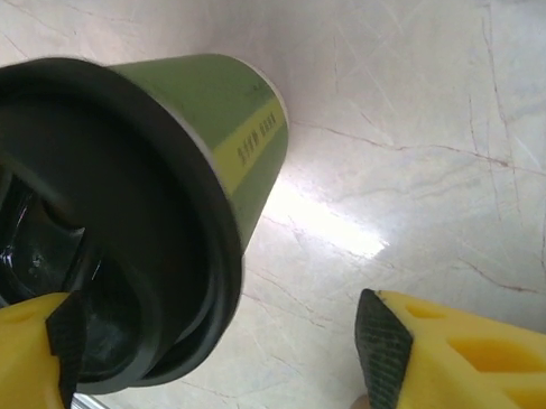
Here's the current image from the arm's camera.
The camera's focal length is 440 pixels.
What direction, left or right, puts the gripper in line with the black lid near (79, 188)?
left

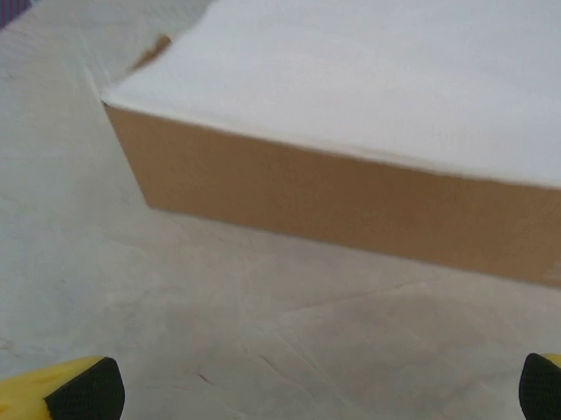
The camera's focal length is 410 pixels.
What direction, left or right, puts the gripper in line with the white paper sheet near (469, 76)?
right

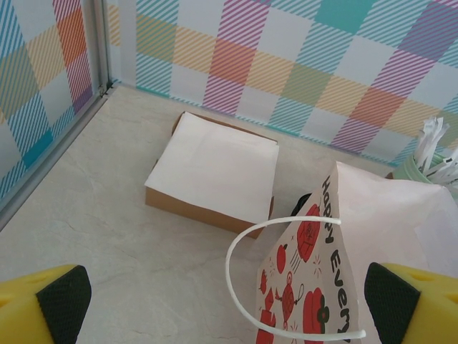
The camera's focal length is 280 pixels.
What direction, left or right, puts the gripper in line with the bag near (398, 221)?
right

